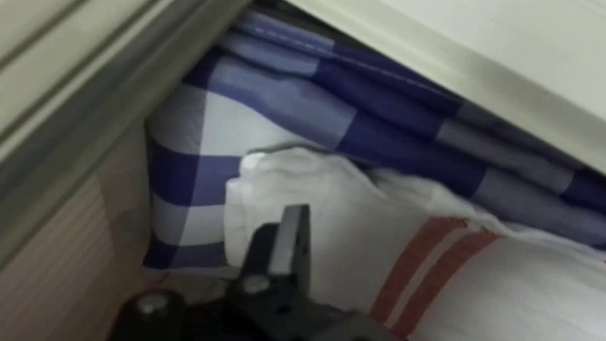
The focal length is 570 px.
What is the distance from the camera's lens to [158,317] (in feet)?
0.343

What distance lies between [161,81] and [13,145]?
0.038 metres

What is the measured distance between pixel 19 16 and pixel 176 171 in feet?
0.379

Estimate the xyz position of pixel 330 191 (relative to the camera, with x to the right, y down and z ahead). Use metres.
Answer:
(0.010, 0.007, 0.202)

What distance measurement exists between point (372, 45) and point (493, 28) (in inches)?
1.41

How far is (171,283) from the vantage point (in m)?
0.356

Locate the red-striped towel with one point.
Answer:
(521,284)

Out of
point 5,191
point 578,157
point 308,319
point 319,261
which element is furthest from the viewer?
point 319,261

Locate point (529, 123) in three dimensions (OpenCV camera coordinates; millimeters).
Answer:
(66, -14, 161)

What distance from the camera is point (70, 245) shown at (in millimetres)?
255

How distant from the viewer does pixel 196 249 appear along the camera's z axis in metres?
0.268

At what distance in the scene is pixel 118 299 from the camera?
0.330 metres

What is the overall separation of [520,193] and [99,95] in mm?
123

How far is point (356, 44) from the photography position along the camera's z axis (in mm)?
178

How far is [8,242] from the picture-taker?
12.3 centimetres

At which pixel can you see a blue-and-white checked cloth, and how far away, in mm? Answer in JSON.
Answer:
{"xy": [394, 127], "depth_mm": 183}

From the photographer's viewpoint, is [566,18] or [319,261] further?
[319,261]

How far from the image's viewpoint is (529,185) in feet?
0.575

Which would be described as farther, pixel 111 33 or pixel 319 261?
pixel 319 261
